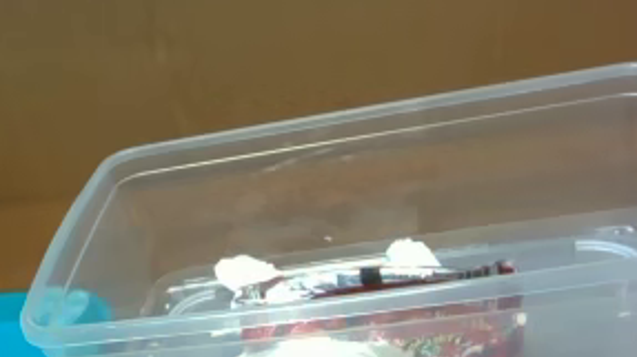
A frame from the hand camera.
* **depth of the surface at 627,287:** 26.8 centimeters.
* **which farther the surface at 340,34 vs the surface at 478,236:** The surface at 340,34.
* **camera depth of the surface at 509,109:** 42.1 centimeters.
